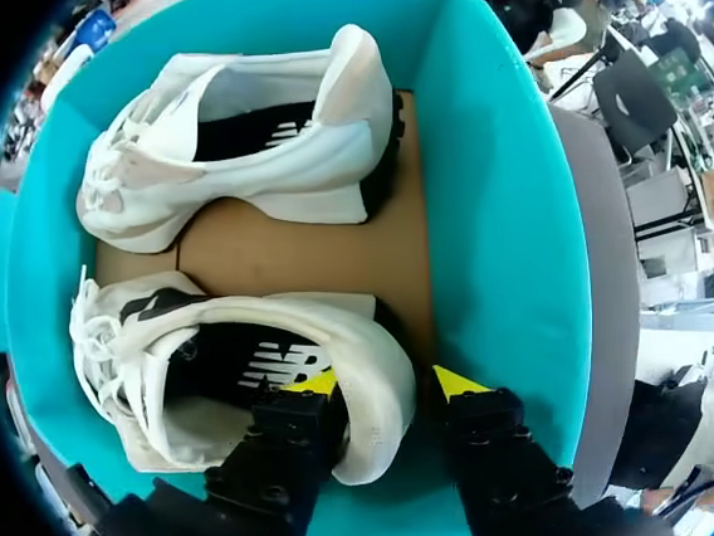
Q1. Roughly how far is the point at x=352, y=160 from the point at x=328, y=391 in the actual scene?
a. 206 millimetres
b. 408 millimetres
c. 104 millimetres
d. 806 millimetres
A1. c

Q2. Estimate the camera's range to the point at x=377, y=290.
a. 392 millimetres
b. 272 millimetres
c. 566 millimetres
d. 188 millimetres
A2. d

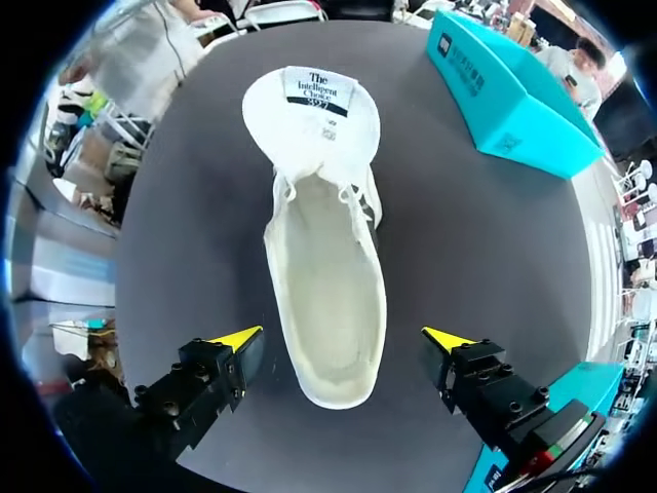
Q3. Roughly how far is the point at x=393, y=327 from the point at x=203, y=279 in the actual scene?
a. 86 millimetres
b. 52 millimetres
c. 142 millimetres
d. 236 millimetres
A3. d

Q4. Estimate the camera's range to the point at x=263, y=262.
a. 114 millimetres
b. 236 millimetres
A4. b

